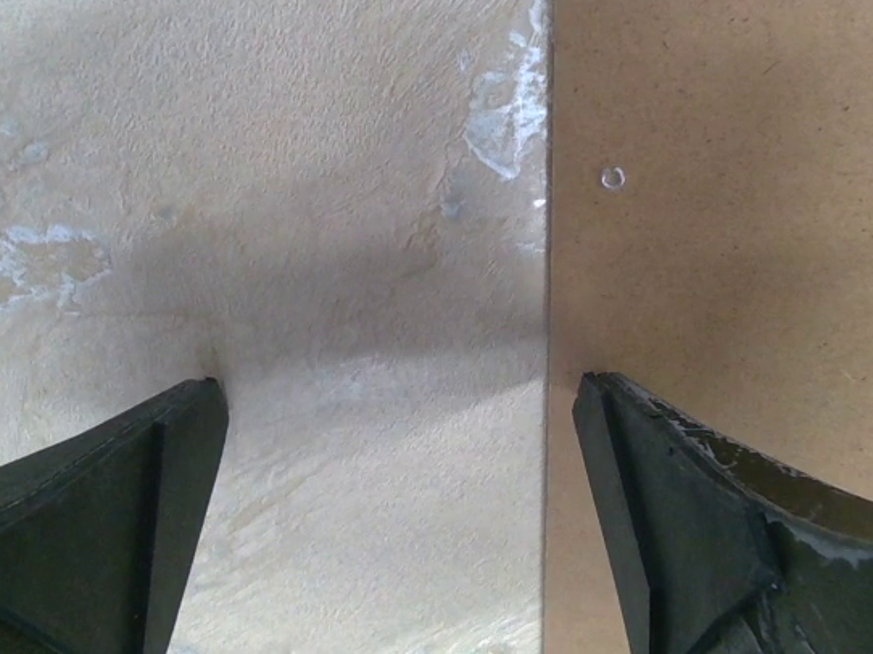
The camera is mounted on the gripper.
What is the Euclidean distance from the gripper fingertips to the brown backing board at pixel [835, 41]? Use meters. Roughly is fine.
Approx. 0.11m
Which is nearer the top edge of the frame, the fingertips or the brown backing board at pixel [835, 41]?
The brown backing board at pixel [835, 41]
